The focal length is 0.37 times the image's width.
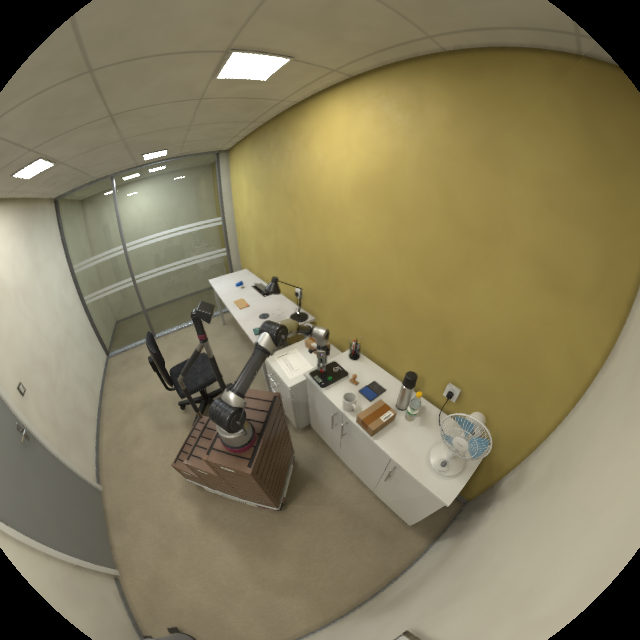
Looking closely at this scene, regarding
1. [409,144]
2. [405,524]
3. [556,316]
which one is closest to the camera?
[556,316]

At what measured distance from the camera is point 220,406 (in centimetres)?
86.4

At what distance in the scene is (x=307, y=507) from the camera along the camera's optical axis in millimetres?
1337

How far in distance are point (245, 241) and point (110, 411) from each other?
9.483 feet

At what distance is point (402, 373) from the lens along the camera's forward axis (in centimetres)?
143.9

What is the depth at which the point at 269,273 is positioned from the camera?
270.7cm

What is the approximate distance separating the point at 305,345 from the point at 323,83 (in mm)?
1994

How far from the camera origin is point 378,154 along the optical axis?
1000 mm

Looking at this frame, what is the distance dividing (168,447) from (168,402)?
60.1 cm

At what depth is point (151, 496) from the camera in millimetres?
1219

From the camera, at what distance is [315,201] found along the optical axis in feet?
5.136

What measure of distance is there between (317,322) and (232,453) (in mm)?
1410

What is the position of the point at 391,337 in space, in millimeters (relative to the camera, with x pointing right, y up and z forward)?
(445, -109, 1425)

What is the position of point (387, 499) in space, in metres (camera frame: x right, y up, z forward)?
(0.453, -1.203, 1.223)

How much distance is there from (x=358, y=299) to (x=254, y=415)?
0.976 m

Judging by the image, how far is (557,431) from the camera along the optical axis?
22.91 inches

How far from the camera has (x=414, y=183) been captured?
0.922m

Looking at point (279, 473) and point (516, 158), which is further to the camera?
point (279, 473)

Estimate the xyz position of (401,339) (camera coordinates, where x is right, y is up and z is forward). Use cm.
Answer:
(48.8, -11.7, 135.8)

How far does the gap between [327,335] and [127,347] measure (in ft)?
11.455

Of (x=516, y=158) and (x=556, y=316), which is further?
(x=556, y=316)

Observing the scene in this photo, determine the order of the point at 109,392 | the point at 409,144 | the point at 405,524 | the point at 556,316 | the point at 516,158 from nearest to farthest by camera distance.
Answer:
1. the point at 516,158
2. the point at 556,316
3. the point at 409,144
4. the point at 405,524
5. the point at 109,392

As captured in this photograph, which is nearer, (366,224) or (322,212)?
(366,224)
